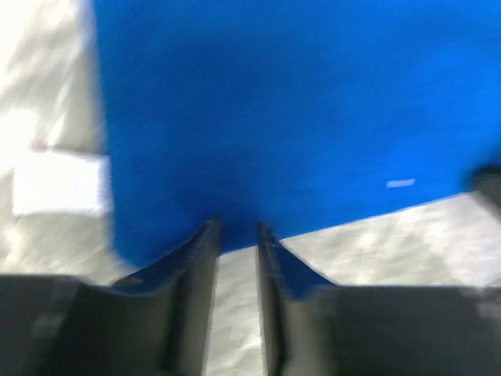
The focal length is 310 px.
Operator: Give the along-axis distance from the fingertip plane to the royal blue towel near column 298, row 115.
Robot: 0.054 m in the pointing direction.
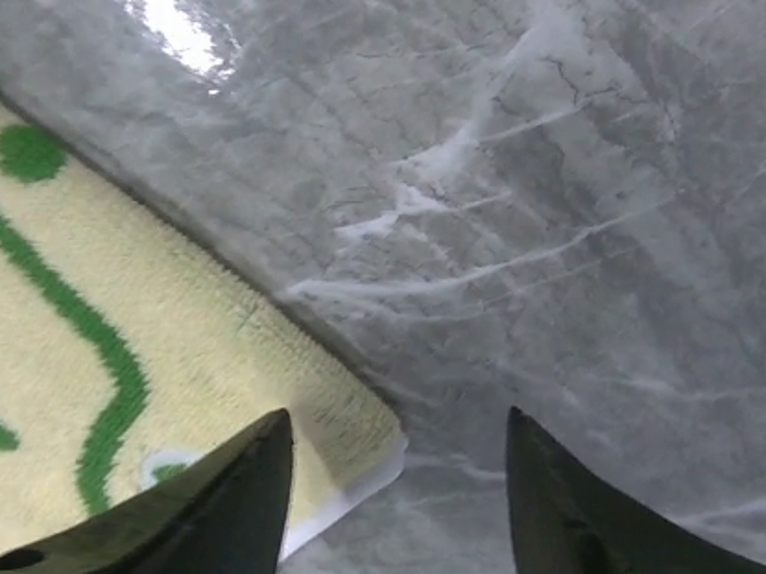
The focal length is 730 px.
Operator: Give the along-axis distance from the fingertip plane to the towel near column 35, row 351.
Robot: 0.018 m in the pointing direction.
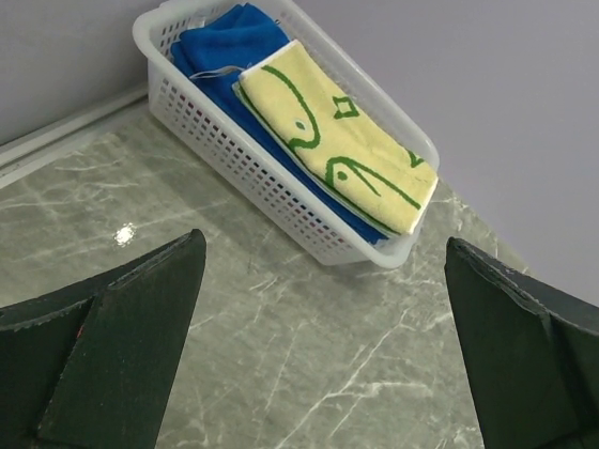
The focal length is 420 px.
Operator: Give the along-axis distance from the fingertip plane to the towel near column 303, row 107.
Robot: 0.285 m in the pointing direction.
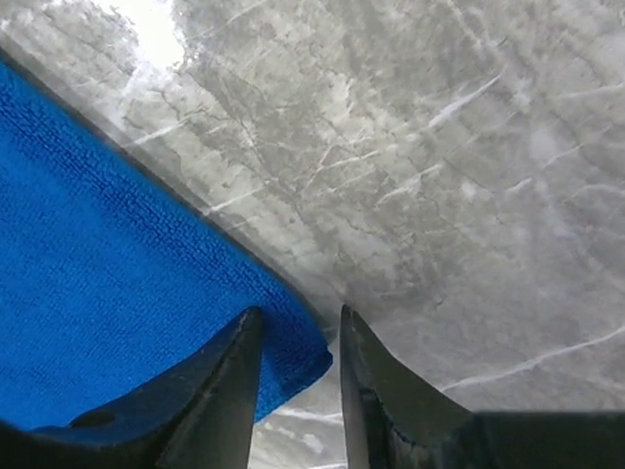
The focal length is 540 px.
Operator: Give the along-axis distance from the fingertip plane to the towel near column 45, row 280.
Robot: 0.012 m in the pointing direction.
